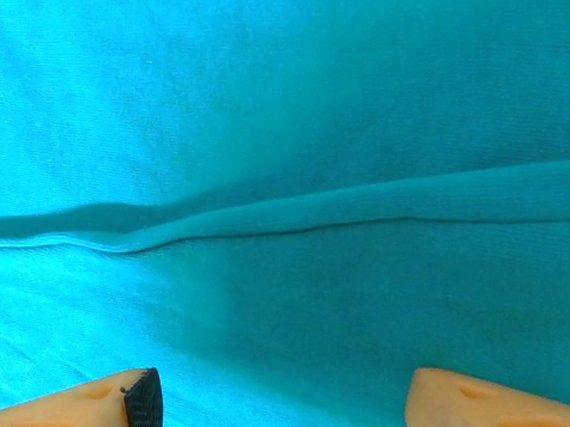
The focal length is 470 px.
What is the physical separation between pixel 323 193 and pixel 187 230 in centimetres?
3.3

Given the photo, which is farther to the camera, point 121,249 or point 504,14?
point 121,249

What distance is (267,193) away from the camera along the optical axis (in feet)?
0.323

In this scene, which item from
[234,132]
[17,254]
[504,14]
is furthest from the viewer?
[17,254]

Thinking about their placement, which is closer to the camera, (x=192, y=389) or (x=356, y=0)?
(x=356, y=0)

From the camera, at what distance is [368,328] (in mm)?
95

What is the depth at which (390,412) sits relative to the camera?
9.6 cm

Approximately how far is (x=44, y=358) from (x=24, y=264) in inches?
1.05

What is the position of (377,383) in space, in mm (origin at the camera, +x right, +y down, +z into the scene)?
(19, 35, 96)

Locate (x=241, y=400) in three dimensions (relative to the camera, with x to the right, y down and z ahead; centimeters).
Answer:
(-1.0, 4.3, 10.8)

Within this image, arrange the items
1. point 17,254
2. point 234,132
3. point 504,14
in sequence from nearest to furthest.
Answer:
point 504,14, point 234,132, point 17,254

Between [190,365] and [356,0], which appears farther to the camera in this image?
[190,365]

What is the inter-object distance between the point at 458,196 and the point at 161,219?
0.212 ft

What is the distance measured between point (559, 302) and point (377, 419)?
0.042 m

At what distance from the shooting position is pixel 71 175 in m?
0.116

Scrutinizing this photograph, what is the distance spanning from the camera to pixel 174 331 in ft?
0.367

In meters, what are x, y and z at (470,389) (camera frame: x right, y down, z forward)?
(0.032, 0.030, 0.080)

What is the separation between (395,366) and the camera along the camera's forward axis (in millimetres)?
94

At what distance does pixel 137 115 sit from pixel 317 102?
4.3cm

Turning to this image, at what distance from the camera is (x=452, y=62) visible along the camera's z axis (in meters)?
0.083

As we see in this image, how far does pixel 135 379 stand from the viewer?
0.084 meters

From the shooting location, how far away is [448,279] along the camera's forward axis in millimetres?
88
